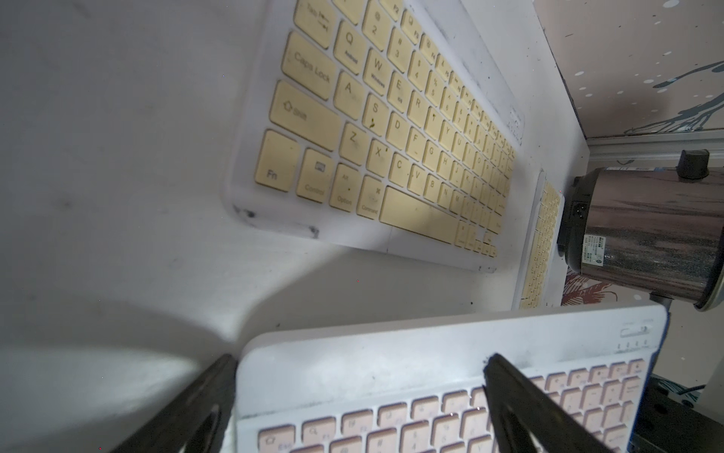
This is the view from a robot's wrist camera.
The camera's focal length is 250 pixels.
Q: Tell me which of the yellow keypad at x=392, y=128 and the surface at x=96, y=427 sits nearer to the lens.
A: The surface at x=96, y=427.
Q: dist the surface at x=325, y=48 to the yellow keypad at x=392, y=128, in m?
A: About 0.047 m, straight-line.
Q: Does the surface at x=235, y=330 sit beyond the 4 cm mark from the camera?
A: Yes
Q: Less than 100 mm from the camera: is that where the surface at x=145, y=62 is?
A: Yes
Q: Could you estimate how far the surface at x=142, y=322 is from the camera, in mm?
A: 75 mm from the camera.
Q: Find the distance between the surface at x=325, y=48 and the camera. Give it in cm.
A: Approximately 10.0 cm.
